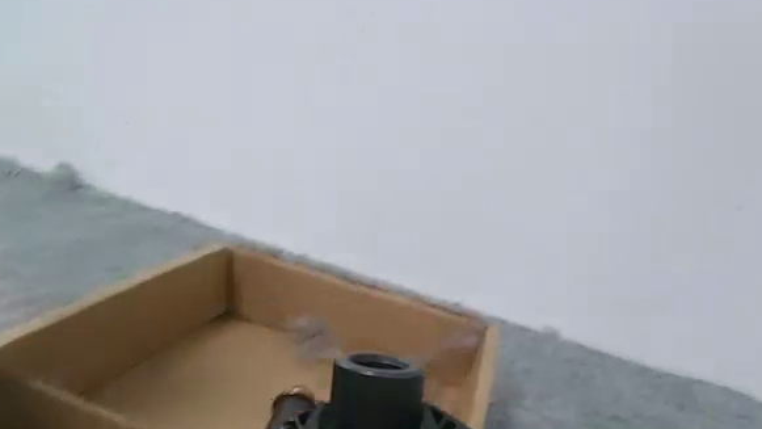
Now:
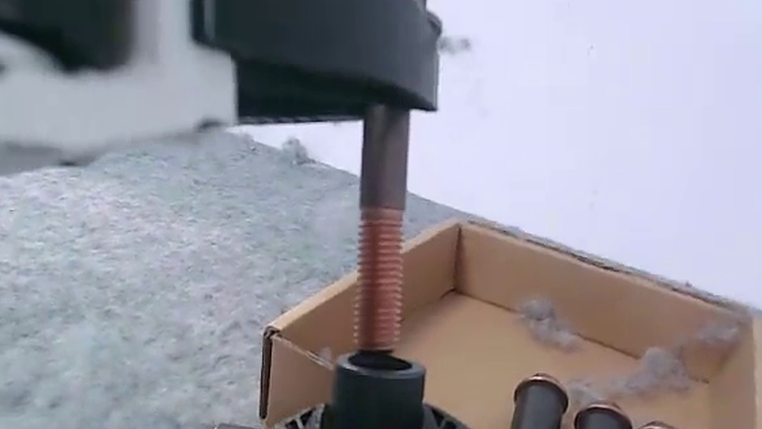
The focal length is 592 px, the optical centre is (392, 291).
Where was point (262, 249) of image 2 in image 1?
[13, 276]
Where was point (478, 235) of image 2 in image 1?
[248, 260]
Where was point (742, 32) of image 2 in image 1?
[479, 81]
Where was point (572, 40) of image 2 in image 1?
[340, 79]
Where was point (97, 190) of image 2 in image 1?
out of view
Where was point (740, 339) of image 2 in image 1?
[478, 345]
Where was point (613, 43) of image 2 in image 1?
[375, 85]
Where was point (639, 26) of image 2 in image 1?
[396, 71]
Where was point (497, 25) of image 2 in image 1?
[272, 60]
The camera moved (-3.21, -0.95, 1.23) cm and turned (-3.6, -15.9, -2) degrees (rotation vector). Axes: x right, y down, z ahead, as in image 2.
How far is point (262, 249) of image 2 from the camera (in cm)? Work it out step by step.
In image 1: (13, 276)
Lens distortion: small
Corrected for the turn = (13, 276) rotated by (3.6, 15.9, 2) degrees = (214, 233)
Disparity in x = 214 - 262 = -48 px
Pixels from centre = 214 - 392 = -178 px
Depth = (focal length * move right - pixels from centre * move ahead) / disparity = (592 * (-3.21) - (-178) * 1.23) / (-48) = (-1900.32 - (-218.94)) / (-48) = -1681.38 / (-48) = 35.0 cm
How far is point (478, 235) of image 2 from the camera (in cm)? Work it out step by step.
In image 1: (248, 260)
Lens distortion: small
Corrected for the turn = (248, 260) rotated by (3.6, 15.9, 2) degrees = (417, 222)
Disparity in x = 417 - 478 = -61 px
Pixels from centre = 417 - 392 = 25 px
Depth = (focal length * move right - pixels from centre * move ahead) / disparity = (592 * (-3.21) - 25 * 1.23) / (-61) = (-1900.32 - 30.75) / (-61) = -1931.07 / (-61) = 31.7 cm
